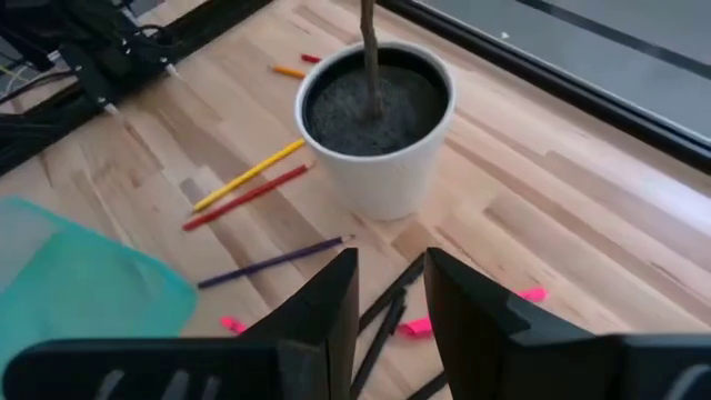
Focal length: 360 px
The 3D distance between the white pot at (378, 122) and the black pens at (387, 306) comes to 17.2cm.
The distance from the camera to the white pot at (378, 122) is 30.6cm.
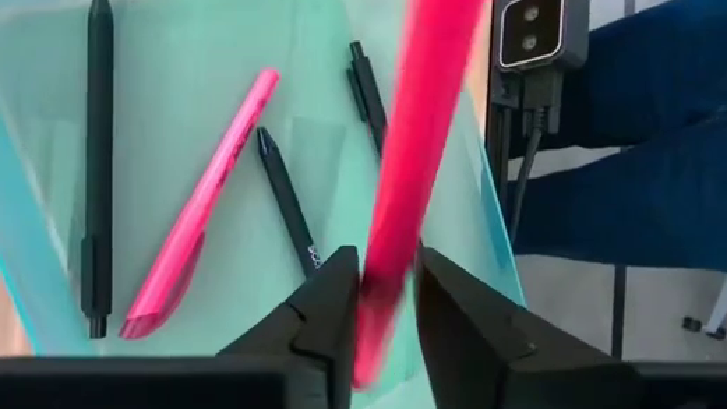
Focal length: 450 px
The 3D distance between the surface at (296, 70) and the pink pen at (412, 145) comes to 17.6cm.
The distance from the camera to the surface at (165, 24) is 20.4cm.
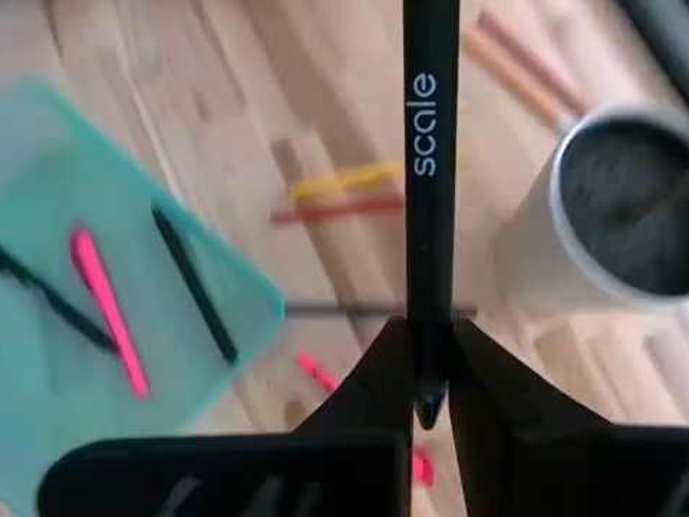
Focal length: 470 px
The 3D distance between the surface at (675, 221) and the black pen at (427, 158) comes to 28.4cm.
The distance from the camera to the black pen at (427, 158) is 8.8cm.
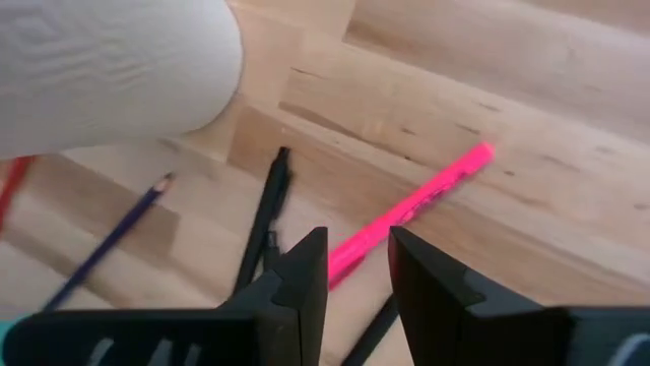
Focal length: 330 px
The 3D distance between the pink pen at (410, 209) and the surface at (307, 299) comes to 12.3cm.
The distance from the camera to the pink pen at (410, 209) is 17.5cm.
